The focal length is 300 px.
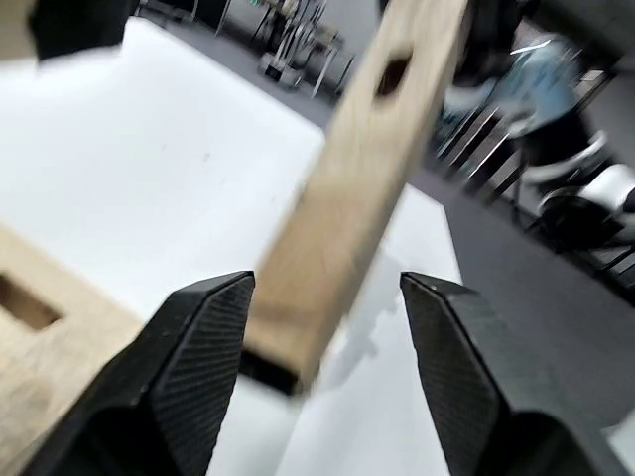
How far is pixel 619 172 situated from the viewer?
269 millimetres

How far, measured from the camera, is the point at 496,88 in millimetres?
249

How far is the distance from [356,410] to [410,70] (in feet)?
0.657

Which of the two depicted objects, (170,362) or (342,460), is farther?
(342,460)

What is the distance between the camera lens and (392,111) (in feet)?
0.484

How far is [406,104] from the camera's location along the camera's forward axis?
147 millimetres

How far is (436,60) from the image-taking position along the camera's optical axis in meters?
0.147

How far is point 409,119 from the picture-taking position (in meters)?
0.144

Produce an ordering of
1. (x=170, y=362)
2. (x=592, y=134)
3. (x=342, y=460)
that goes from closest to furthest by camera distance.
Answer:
(x=170, y=362)
(x=342, y=460)
(x=592, y=134)

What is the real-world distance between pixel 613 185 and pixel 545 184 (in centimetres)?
5.1

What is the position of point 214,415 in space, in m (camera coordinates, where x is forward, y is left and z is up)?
(0.072, 0.026, -0.037)

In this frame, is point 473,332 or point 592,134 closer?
point 473,332

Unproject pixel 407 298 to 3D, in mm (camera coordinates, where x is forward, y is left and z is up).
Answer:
(94, -26, -13)

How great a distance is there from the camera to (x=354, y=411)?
0.198 m

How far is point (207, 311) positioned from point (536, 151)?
0.328 meters

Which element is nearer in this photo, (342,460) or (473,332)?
(473,332)

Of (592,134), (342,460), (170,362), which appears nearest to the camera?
(170,362)

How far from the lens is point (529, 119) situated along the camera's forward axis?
26.7 cm

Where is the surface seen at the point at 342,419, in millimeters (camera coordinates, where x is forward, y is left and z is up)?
(189, -12, -101)

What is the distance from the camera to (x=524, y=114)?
0.265 metres

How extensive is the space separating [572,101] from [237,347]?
0.329 metres

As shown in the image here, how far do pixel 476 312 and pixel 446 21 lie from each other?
16.1 cm

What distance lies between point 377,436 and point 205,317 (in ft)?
0.563
